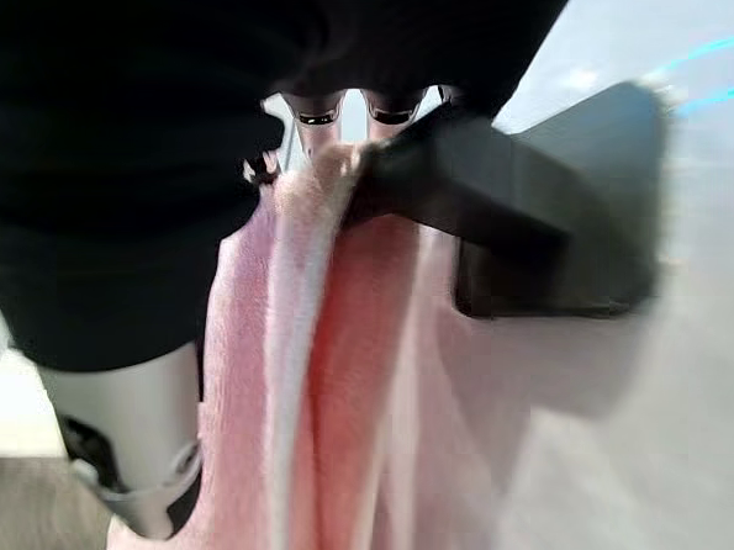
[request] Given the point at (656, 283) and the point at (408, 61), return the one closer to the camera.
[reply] point at (408, 61)
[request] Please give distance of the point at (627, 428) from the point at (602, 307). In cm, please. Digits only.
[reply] 4.3
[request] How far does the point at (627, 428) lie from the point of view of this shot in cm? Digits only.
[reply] 13.5
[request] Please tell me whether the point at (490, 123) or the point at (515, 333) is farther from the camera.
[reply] point at (515, 333)
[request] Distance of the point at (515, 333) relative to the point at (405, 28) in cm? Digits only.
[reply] 14.2
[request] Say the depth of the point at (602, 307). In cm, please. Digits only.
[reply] 13.4
